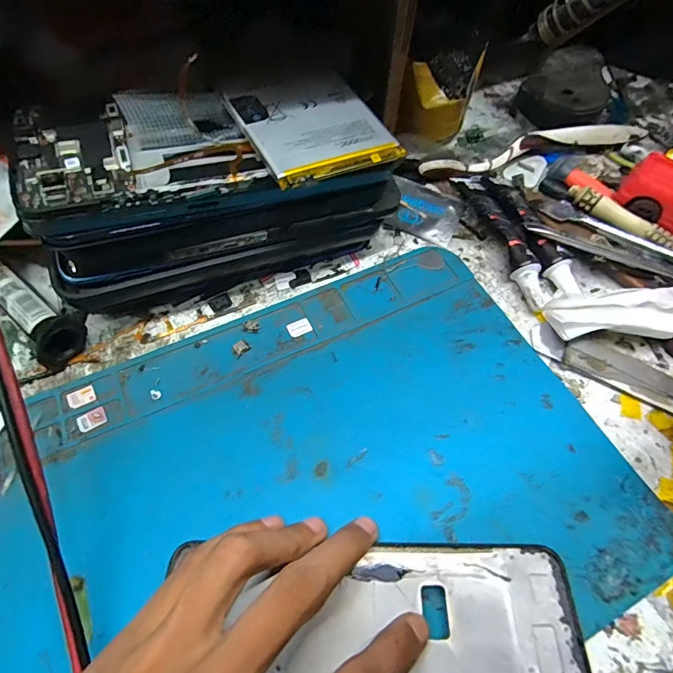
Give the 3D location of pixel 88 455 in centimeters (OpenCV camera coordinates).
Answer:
(-11.5, 5.5, 19.9)

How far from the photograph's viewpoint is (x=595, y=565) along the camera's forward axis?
182 millimetres

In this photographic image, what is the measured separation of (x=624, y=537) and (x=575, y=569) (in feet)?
0.091

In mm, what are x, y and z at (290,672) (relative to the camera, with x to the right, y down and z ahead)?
(-17, 123, 156)

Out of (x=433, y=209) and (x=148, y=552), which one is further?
(x=433, y=209)

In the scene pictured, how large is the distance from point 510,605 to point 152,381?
188mm

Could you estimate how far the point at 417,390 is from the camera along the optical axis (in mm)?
220

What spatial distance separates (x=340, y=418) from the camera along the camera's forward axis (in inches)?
8.30

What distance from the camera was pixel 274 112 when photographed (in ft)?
0.652

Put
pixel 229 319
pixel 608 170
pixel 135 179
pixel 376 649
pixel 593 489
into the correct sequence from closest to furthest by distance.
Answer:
pixel 376 649 < pixel 135 179 < pixel 593 489 < pixel 229 319 < pixel 608 170

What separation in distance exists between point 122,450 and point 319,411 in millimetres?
94

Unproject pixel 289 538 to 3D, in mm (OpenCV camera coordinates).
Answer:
(-18, 78, 165)

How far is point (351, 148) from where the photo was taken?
0.193 m

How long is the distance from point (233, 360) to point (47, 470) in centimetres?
9.5

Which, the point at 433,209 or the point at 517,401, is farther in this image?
the point at 433,209

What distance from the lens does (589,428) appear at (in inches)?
8.34

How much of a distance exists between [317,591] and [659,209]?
0.934ft

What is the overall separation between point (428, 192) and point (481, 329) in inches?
4.19

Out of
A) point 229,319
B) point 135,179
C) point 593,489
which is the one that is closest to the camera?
point 135,179

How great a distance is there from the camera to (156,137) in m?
0.192

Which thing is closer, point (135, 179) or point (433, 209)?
point (135, 179)

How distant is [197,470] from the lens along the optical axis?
0.651 feet

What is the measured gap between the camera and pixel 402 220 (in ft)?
0.911
